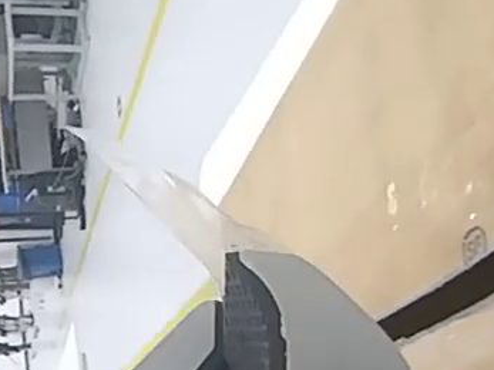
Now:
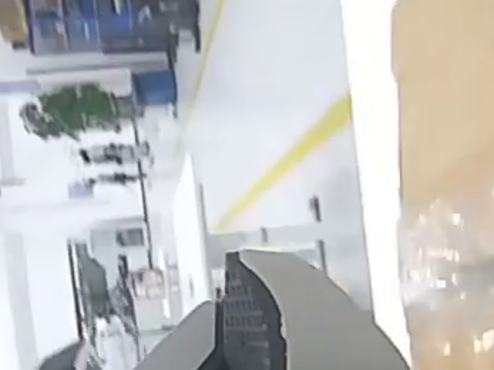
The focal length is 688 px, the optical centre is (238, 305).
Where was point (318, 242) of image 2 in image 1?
out of view
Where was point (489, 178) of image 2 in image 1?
hidden
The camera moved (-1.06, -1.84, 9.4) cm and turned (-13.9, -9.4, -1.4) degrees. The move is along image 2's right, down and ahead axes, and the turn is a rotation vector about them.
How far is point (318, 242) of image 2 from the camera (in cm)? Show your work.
Same point in image 1: out of view, so can't triangulate
Depth by eye ≈ 242.9 cm
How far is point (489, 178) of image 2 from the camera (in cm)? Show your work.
Same point in image 1: hidden, so can't triangulate
Depth by eye ≈ 19.3 cm
